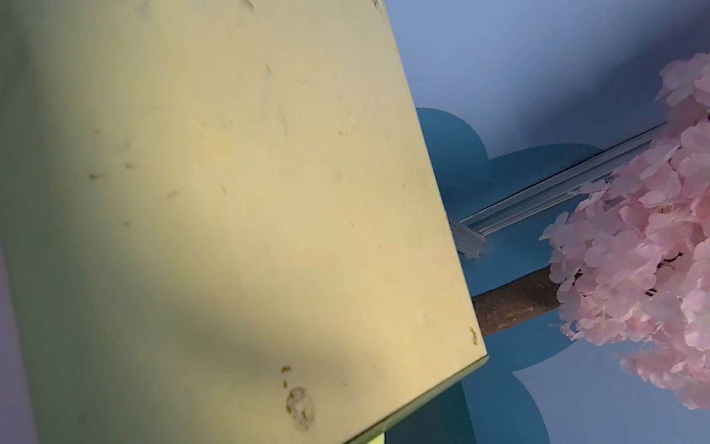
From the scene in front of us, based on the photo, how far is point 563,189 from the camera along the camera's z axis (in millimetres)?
786

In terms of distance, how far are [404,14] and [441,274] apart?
26.4 cm

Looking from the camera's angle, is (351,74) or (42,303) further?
(351,74)

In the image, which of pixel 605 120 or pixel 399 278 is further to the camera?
pixel 605 120

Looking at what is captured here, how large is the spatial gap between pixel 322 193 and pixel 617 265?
41.0cm

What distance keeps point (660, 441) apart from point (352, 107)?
739 mm

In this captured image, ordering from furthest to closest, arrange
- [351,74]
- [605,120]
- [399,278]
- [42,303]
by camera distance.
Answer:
[605,120], [351,74], [399,278], [42,303]

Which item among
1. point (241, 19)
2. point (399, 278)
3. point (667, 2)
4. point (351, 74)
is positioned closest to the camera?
point (241, 19)

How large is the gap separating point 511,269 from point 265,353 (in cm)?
77.2

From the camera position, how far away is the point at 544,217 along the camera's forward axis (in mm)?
808

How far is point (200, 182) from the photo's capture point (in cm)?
11.0

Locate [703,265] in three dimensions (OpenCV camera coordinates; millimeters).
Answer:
(308, 38, 398)

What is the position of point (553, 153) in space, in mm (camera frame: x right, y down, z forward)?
(309, -94, 717)

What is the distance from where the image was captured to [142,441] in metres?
0.085

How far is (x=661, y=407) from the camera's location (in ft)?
2.151

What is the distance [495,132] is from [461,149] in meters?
0.048

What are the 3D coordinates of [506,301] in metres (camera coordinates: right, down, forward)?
(0.202, 0.104, 0.583)

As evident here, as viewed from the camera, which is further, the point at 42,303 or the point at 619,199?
the point at 619,199

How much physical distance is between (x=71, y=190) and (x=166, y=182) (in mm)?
21

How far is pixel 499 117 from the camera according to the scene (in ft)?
1.928

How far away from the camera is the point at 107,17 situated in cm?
11.2

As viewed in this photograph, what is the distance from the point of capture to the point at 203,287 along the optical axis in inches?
3.96

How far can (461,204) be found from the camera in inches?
31.27
